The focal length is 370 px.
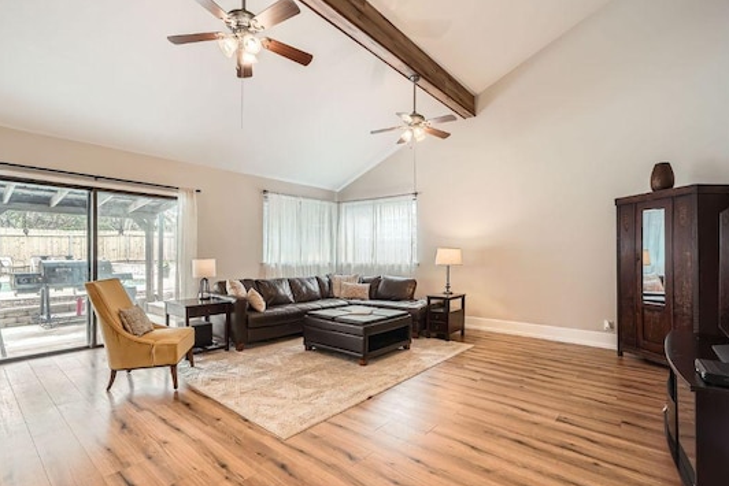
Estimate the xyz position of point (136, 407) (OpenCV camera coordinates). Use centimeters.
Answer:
(-187, 134, 289)

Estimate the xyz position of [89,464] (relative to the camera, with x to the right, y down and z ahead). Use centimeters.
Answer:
(-165, 133, 210)

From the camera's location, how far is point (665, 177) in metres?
4.21

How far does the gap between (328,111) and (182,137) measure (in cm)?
209

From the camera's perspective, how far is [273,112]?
5.09 metres

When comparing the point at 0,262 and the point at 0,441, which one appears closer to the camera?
the point at 0,441

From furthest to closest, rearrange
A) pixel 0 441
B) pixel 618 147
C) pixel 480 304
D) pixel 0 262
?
pixel 480 304 → pixel 618 147 → pixel 0 262 → pixel 0 441

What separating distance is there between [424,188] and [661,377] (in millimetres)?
4134

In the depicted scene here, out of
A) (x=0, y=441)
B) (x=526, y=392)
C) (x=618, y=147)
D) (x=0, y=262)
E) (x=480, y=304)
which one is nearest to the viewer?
(x=0, y=441)

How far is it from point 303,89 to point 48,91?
2.77m

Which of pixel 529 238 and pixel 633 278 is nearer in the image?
pixel 633 278

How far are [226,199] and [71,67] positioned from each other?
2.81 m

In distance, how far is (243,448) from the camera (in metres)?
2.34

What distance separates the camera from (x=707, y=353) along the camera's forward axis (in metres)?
2.41

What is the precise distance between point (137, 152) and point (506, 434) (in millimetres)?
5394

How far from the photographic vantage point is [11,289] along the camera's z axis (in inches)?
161

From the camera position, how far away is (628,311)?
444cm

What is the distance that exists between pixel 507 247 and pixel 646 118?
2.28 meters

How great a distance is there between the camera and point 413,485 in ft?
6.65

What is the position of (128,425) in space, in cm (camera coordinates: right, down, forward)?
(-174, 133, 259)

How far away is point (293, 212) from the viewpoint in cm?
704

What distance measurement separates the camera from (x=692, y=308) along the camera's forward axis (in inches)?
151
